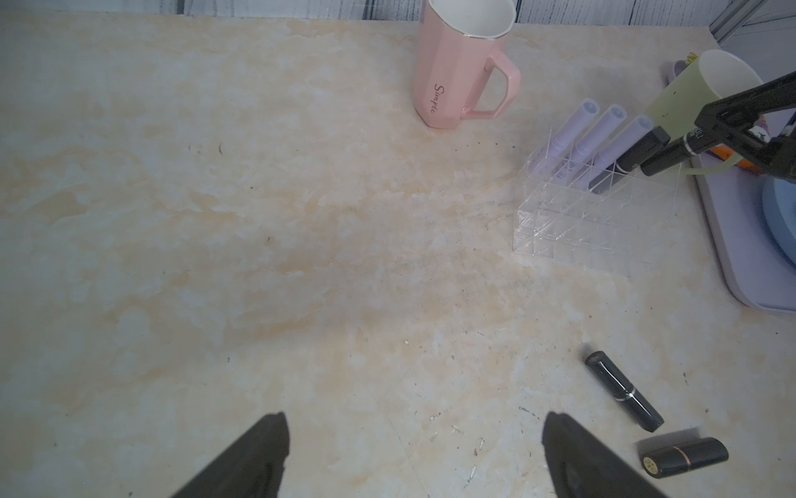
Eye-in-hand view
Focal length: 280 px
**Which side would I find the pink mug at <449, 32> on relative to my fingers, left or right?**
right

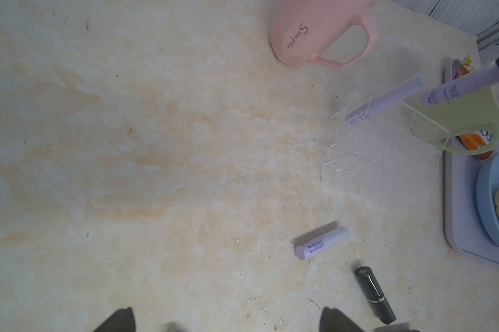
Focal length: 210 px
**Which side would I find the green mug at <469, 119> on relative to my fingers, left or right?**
right

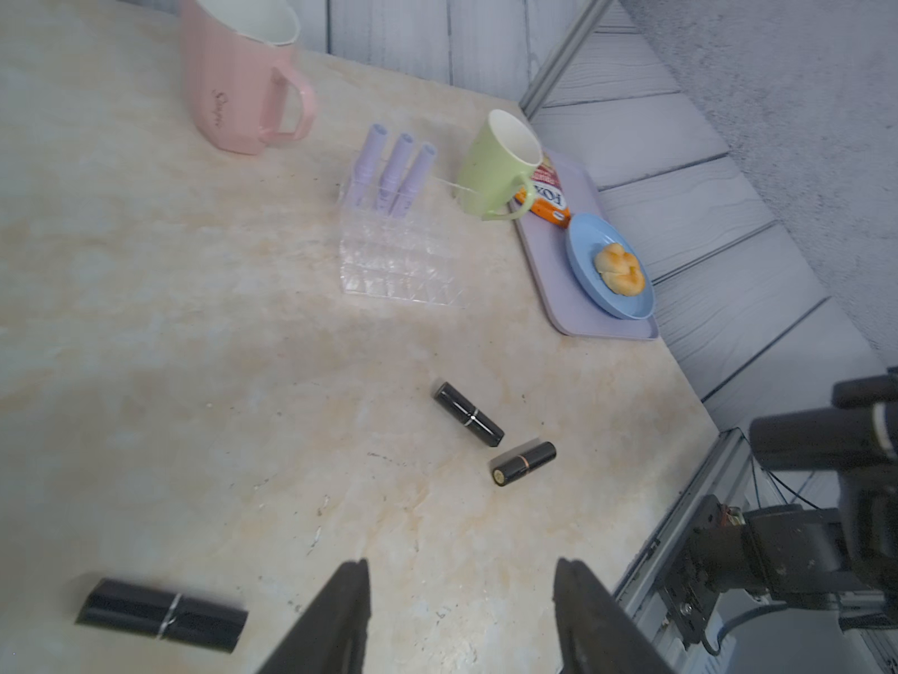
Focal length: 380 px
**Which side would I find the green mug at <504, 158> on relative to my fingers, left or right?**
right

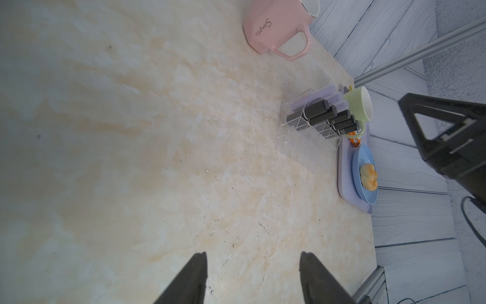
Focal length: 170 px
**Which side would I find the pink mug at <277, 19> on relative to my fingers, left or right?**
right

